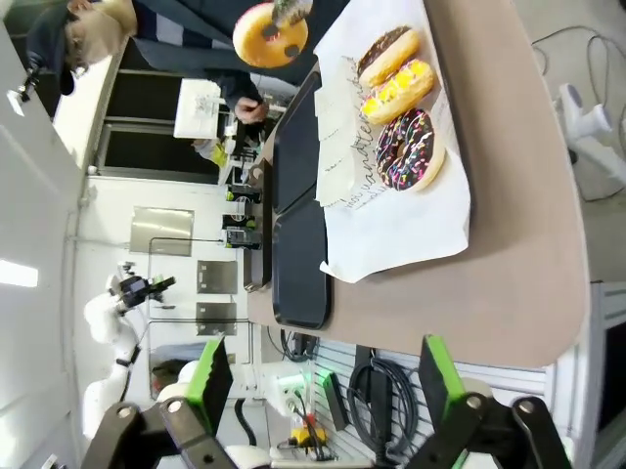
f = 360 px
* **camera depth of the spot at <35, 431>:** 2.223 meters
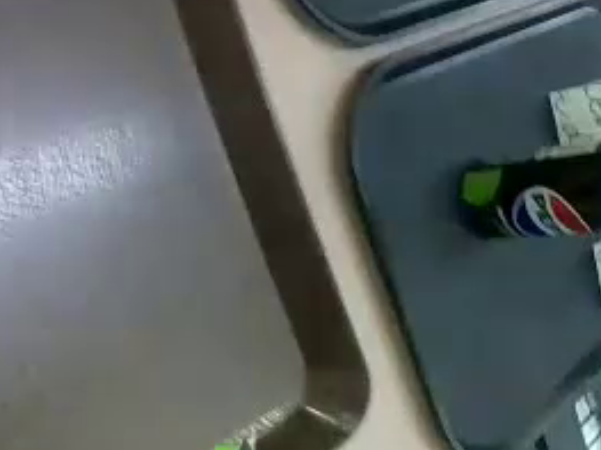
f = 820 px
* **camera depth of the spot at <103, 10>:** 0.360 meters
